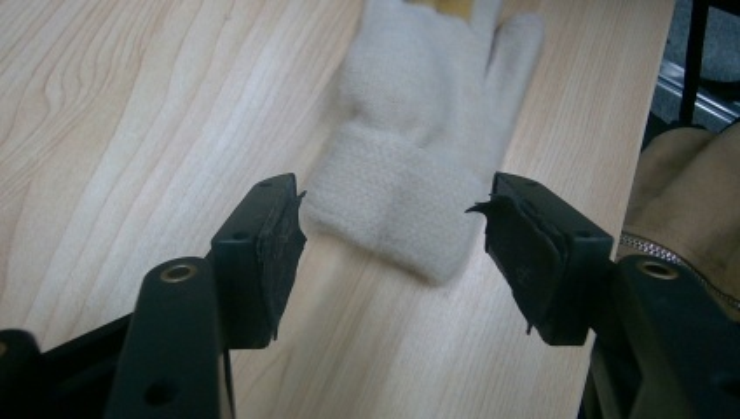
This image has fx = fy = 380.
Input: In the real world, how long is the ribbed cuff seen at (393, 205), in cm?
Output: 7.6cm
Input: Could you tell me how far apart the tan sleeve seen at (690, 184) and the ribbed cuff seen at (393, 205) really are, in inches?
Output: 7.5in
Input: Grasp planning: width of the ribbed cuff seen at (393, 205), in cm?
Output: 5.0cm
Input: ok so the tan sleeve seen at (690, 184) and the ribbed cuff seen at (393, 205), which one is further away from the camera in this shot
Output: the tan sleeve
